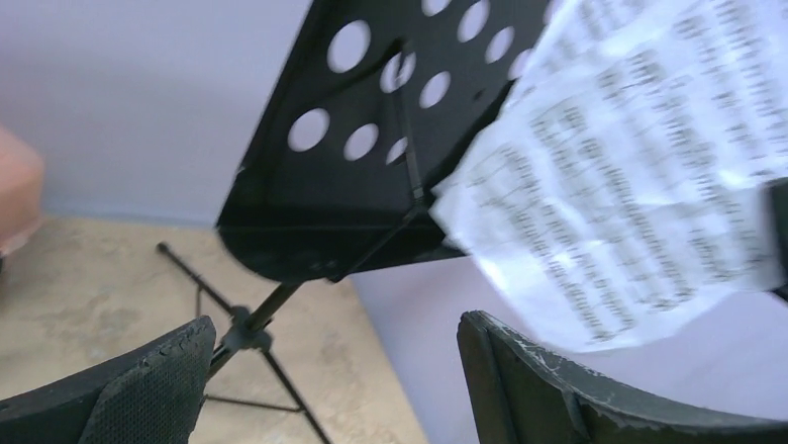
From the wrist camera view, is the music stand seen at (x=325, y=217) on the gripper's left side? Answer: Yep.
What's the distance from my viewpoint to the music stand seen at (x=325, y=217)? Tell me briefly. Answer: Roughly 26.9 cm from the viewpoint.
